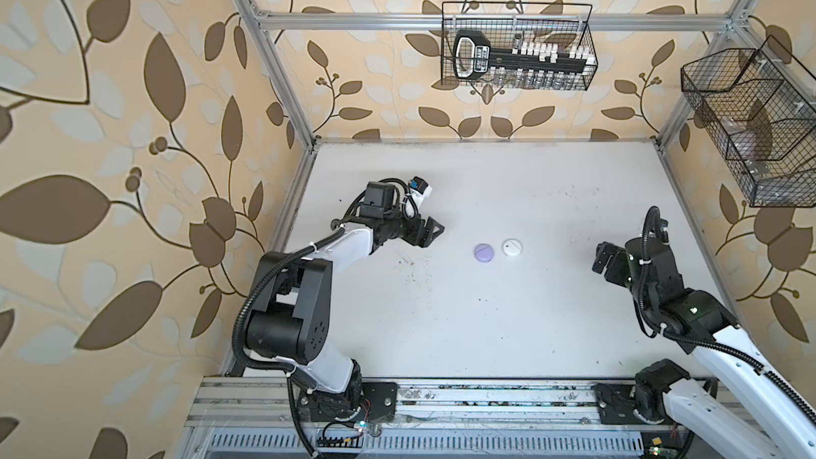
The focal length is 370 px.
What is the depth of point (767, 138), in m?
0.80
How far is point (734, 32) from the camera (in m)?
0.92
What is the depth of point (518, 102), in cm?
114.4
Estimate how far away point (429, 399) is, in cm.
76.1
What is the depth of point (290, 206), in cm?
112.1
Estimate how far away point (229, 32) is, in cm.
86.8
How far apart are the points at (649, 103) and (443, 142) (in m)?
0.66
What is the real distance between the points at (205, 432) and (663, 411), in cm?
85.8
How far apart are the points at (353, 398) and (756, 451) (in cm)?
61.9
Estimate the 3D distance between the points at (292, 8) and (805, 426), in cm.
119.8
